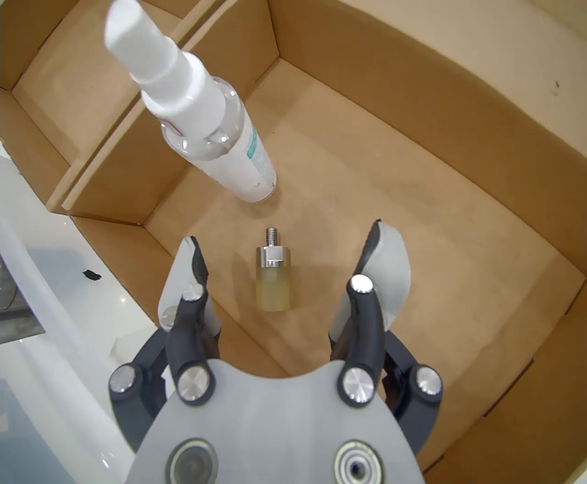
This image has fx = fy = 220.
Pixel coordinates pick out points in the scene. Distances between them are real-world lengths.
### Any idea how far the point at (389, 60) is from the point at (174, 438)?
7.8 in.

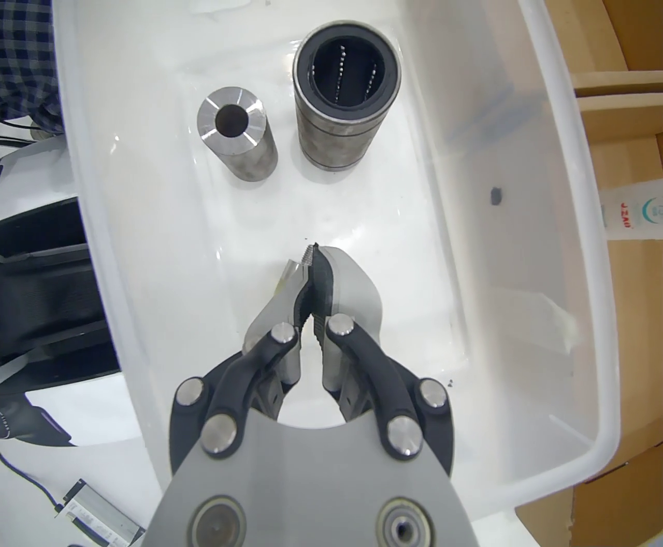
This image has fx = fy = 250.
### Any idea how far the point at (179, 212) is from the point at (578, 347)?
9.7 in.

